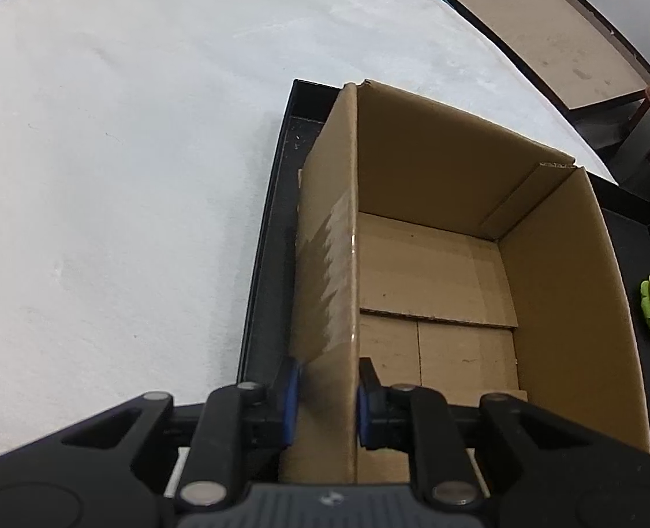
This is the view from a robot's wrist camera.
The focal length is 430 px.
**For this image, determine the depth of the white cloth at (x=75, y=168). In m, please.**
0.253 m

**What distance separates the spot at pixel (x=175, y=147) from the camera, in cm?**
28.2 cm

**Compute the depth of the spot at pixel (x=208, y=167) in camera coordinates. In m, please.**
0.280 m

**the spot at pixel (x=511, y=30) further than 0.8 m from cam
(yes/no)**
no

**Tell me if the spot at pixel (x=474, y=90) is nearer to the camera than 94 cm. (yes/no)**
yes

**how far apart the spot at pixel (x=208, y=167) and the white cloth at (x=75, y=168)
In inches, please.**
3.7 in

